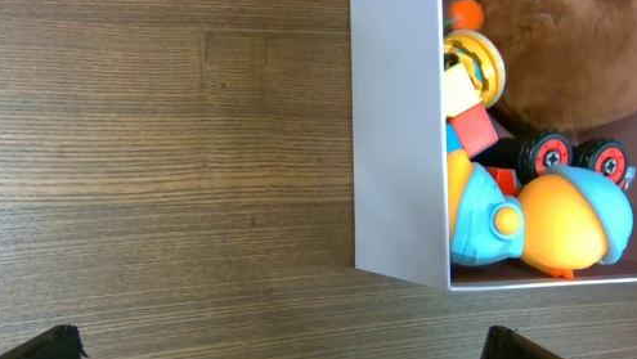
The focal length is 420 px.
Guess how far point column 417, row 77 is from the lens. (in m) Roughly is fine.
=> About 0.20 metres.
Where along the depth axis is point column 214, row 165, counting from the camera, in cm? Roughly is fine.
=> About 24 centimetres.
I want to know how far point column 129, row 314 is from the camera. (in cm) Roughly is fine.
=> About 22 centimetres.
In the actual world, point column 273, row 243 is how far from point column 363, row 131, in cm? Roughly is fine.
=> About 9 centimetres.
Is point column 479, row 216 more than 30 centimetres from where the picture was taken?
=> No.
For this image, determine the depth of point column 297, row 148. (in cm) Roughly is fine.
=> About 26 centimetres.
